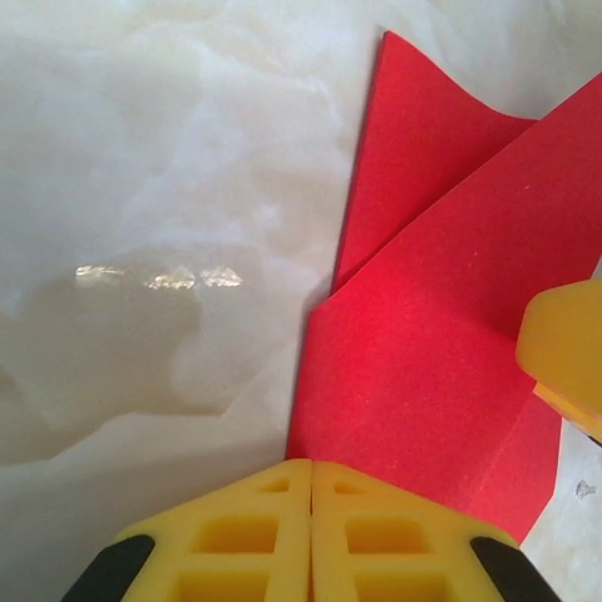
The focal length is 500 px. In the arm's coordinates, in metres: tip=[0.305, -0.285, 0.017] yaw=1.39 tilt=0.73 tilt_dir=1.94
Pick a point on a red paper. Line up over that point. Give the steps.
Red paper: at (413, 395)
Where the gripper would land: (304, 479)
Error right in the picture ≈ 0.026 m
Error up in the picture ≈ 0.013 m
Picture right, in the arm's axes = (cos(yaw), sin(yaw)) = (cos(1.39), sin(1.39)) = (0.180, 0.984)
Picture up, in the arm's axes = (-sin(yaw), cos(yaw)) = (-0.984, 0.180)
Move = error right × picture right + error up × picture up = 0.026 × (0.180, 0.984) + 0.013 × (-0.984, 0.180) = (-0.008, 0.028) m
Goal = tip + move = (0.305, -0.285) + (-0.008, 0.028) = (0.297, -0.257) m
Length of the move = √((-0.008)² + 0.028²) = 0.029 m
Lined up already (within 0.02 m)? 0.029 ≥ 0.02, so no
